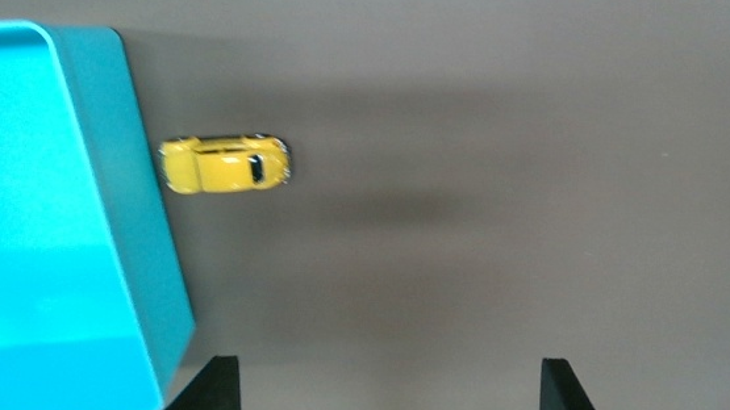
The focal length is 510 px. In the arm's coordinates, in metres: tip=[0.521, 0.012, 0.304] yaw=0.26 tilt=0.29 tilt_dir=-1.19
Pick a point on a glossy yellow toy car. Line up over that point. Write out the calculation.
Glossy yellow toy car: at (217, 163)
Going straight down, the gripper lands at: (399, 118)
Offset right in the picture ≈ -0.155 m
Offset up in the picture ≈ -0.026 m
Picture right, in the arm's axes = (cos(yaw), sin(yaw)) = (cos(0.26), sin(0.26)) = (0.966, 0.257)
Picture up, in the arm's axes = (-sin(yaw), cos(yaw)) = (-0.257, 0.966)
Move = offset right × picture right + offset up × picture up = -0.155 × (0.966, 0.257) + (-0.026) × (-0.257, 0.966) = (-0.143, -0.065) m
Goal = tip + move = (0.521, 0.012) + (-0.143, -0.065) = (0.378, -0.053) m
Distance to move = √((-0.143)² + (-0.065)²) = 0.157 m
Lined up to begin with (within 0.02 m)? 0.157 ≥ 0.02, so no
